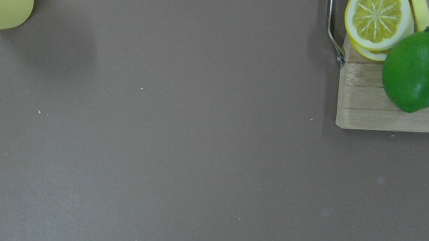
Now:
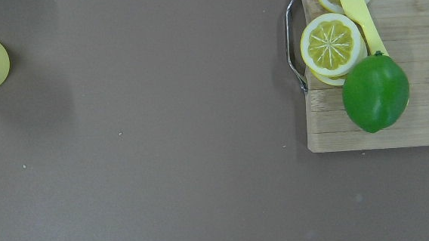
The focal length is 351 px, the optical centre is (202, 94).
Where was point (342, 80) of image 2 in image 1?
[384, 55]
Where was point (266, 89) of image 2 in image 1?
[300, 58]
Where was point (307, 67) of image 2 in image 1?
[347, 38]
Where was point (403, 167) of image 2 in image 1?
out of view
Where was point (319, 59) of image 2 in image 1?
[363, 30]
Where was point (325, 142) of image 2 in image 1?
[355, 119]
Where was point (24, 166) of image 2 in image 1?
[39, 112]
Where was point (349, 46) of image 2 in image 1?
[396, 19]
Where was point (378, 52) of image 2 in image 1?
[428, 28]
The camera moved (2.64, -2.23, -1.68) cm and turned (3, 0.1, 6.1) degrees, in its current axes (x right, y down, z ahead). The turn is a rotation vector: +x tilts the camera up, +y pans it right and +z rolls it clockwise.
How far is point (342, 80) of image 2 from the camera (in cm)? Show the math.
Match in image 1: (384, 55)
Lens distortion: small
Without the rotation = (384, 55) rotated by (-3, -0.1, -6.1) degrees = (378, 55)
Shift in x = 378 - 342 = 36 px
Pixels from centre = 378 - 202 = 176 px
Depth = (focal length * move right - pixels from centre * move ahead) / shift = (351 * 2.64 - 176 * (-1.68)) / 36 = (926.64 - (-295.68)) / 36 = 1222.32 / 36 = 34.0 cm
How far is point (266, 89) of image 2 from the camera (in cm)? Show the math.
Match in image 1: (300, 58)
Lens distortion: small
Without the rotation = (300, 58) rotated by (-3, -0.1, -6.1) degrees = (295, 66)
Shift in x = 295 - 266 = 29 px
Pixels from centre = 295 - 202 = 93 px
Depth = (focal length * move right - pixels from centre * move ahead) / shift = (351 * 2.64 - 93 * (-1.68)) / 29 = (926.64 - (-156.24)) / 29 = 1082.88 / 29 = 37.3 cm
